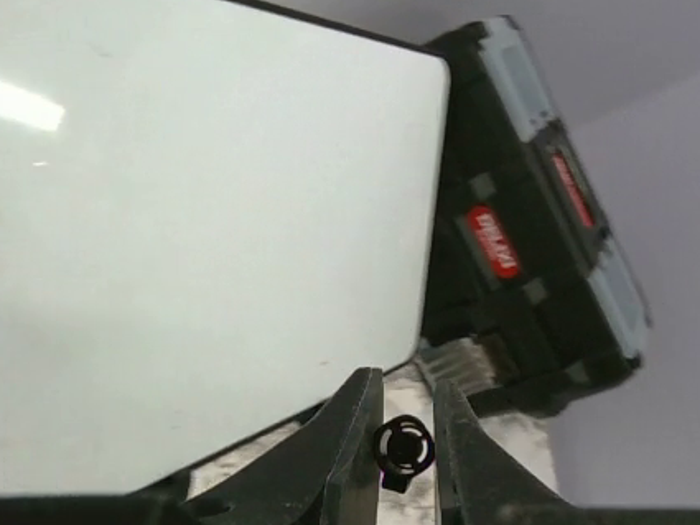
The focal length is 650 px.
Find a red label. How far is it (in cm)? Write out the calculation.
Pixel: (485, 226)
Edges: (476, 208), (512, 276)
Apparent size = sqrt((512 - 476)**2 + (276 - 208)**2) = 77 px
Real size ~ 7.9 cm
Distance from the camera = focal length * real size / apparent size = 650 * 7.9 / 77 = 66.7 cm
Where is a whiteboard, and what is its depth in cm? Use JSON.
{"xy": [191, 173], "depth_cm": 37.4}
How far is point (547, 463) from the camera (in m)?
0.92
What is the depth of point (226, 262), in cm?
41.5
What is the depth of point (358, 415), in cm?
11.4
